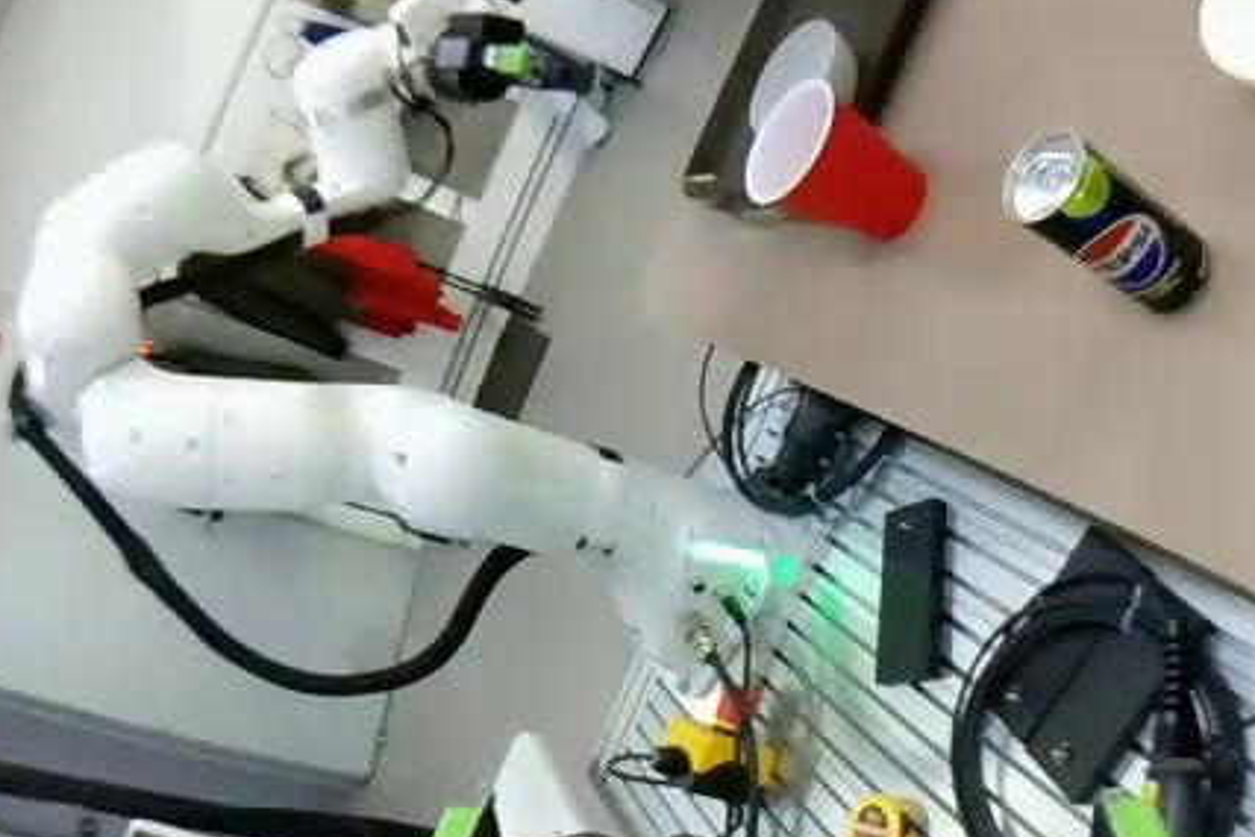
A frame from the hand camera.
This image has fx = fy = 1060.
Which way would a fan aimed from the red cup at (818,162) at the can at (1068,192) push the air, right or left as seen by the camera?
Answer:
right
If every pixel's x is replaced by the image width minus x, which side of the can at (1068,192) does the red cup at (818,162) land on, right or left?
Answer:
right
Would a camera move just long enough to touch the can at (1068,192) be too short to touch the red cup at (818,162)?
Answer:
yes
